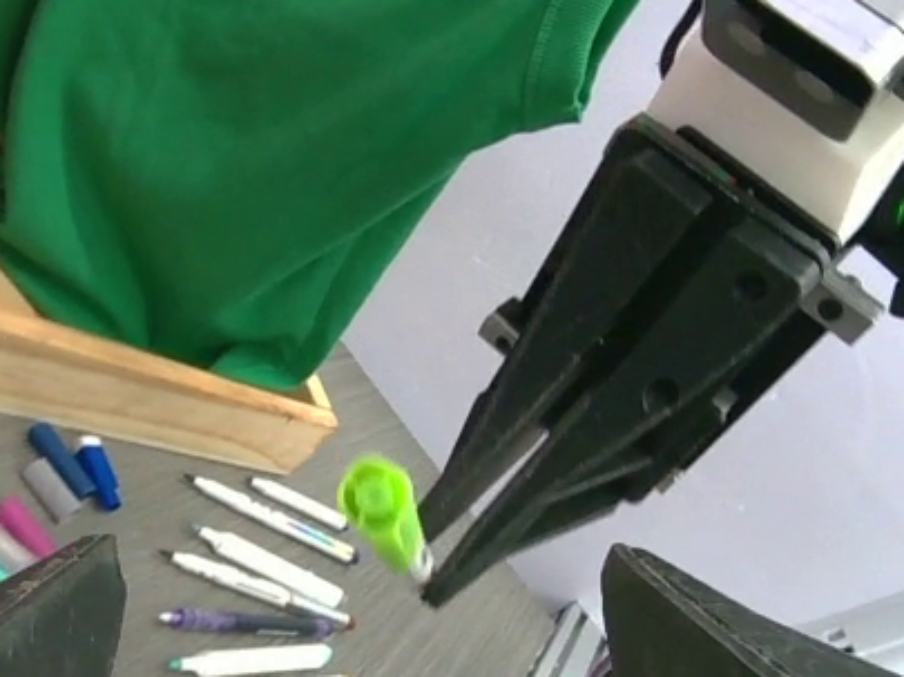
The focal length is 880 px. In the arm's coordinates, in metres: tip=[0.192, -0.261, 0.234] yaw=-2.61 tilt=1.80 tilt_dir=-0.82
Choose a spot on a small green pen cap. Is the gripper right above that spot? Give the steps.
Small green pen cap: pixel (376, 494)
Where the gripper would land: (359, 559)
Error right in the image ≈ -0.007 m
Error up in the image ≈ 0.000 m
Image right, in the arm's axes = (cos(yaw), sin(yaw)) = (cos(-2.61), sin(-2.61)) = (-0.862, -0.507)
Image up, in the arm's axes = (-sin(yaw), cos(yaw)) = (0.507, -0.862)
Move = error right × image right + error up × image up = -0.007 × (-0.862, -0.507) + 0.000 × (0.507, -0.862) = (0.006, 0.004) m
Target = tip + move = (0.192, -0.261) + (0.006, 0.004) = (0.198, -0.257) m
Distance to move = √(0.006² + 0.004²) = 0.007 m
Lined up (within 0.02 m)? 0.007 < 0.02, so yes
